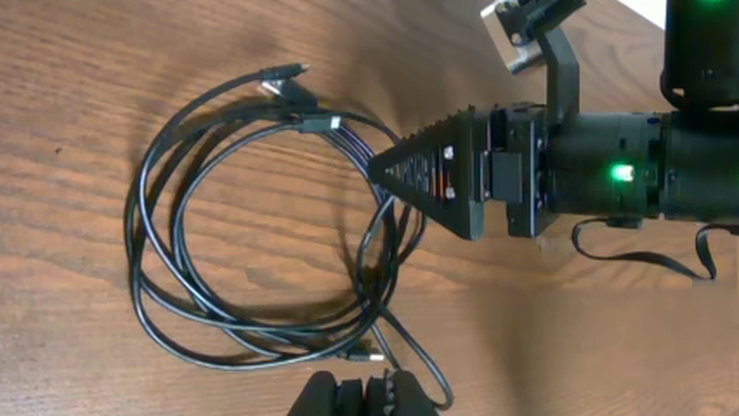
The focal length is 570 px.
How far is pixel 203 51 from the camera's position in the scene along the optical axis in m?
0.344

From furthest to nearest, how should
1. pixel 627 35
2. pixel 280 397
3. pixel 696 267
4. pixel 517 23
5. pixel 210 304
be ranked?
pixel 696 267 > pixel 627 35 > pixel 280 397 > pixel 210 304 > pixel 517 23

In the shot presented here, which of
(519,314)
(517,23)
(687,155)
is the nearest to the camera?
(687,155)

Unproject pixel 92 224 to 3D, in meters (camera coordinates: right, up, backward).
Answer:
(-0.148, -0.009, -0.298)

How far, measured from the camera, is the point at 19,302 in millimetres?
274

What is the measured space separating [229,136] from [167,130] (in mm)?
49

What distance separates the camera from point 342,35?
16.28 inches

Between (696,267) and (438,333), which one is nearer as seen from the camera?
(438,333)

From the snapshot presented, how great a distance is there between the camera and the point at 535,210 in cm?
28.8

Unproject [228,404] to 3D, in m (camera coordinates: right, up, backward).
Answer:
(-0.086, -0.119, -0.340)

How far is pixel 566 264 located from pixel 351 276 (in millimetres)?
280

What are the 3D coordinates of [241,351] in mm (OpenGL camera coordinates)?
(-79, -88, -348)

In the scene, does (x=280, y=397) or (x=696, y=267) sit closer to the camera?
(x=280, y=397)

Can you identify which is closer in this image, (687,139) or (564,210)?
(687,139)

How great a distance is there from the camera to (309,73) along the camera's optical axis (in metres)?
0.393

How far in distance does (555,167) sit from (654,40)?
0.576 meters

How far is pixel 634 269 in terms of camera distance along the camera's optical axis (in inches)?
26.60

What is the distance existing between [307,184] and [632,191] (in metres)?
0.203

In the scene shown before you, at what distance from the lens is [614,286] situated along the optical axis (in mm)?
643

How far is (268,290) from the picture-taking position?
0.362m

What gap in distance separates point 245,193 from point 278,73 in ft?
0.268

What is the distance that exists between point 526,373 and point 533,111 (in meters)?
0.325

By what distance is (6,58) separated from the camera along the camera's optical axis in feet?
0.906
